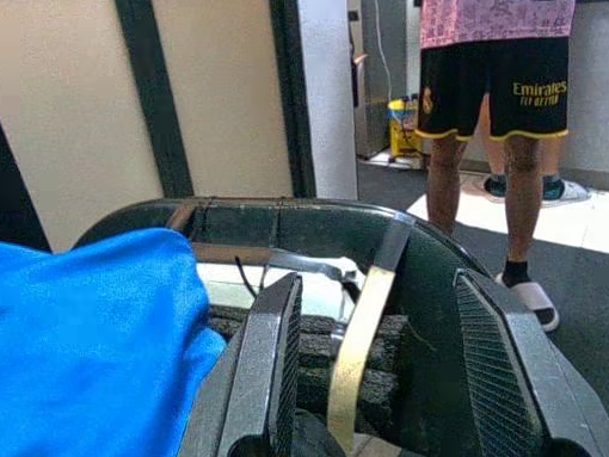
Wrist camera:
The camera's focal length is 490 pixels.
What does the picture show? Two dark gripper jaws reach over a dark, rounded container holding several items, with blue fabric on the left and people standing in the background.
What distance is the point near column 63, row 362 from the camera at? ~7 inches.
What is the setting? It is an indoor room with a dark grey floor and light-coloured wall panels.
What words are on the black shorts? The shorts read "Emirates FLY BETTER" in yellow lettering.
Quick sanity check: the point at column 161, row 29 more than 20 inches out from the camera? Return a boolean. True
